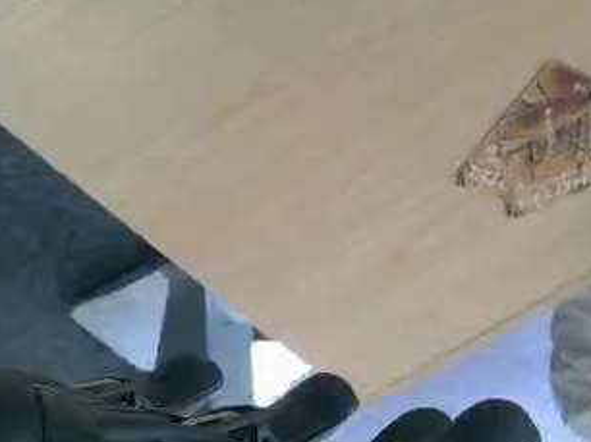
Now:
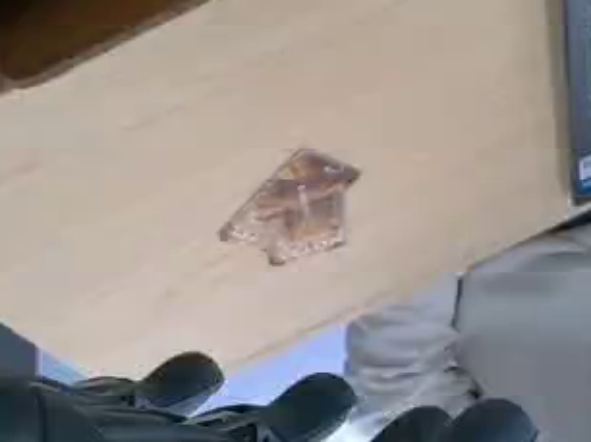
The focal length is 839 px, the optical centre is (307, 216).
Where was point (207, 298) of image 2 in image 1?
[435, 262]
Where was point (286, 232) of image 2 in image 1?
[527, 172]
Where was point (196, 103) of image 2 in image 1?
[438, 4]
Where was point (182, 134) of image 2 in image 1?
[421, 47]
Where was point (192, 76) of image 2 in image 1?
out of view
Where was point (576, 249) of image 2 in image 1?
out of view
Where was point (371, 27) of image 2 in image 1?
out of view
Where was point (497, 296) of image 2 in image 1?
out of view
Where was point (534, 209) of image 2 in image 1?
out of view
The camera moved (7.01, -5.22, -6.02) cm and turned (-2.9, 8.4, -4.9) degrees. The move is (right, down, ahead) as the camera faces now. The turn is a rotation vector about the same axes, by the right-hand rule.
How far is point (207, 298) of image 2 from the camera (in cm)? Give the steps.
Same point in image 1: (435, 262)
Lens distortion: small
With the camera's turn undone = (435, 262) rotated by (2.9, -8.4, 4.9) degrees = (309, 225)
Parallax in x = 309 − 207 = 102 px
Pixels from centre = 309 − 307 = 2 px
Depth = (focal length × move right − pixels from centre × move ahead) ÷ parallax = (839 × 7.01 − 2 × (-6.02)) ÷ 102 = (5881.39 − (-12.04)) ÷ 102 = 5893.43 ÷ 102 = 57.8 cm
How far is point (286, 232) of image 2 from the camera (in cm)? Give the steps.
Same point in image 1: (527, 172)
Lens distortion: small
With the camera's turn undone = (527, 172) rotated by (2.9, -8.4, 4.9) degrees = (405, 144)
Parallax in x = 405 − 286 = 119 px
Pixels from centre = 405 − 307 = 98 px
Depth = (focal length × move right − pixels from centre × move ahead) ÷ parallax = (839 × 7.01 − 98 × (-6.02)) ÷ 119 = (5881.39 − (-589.96)) ÷ 119 = 6471.35 ÷ 119 = 54.4 cm
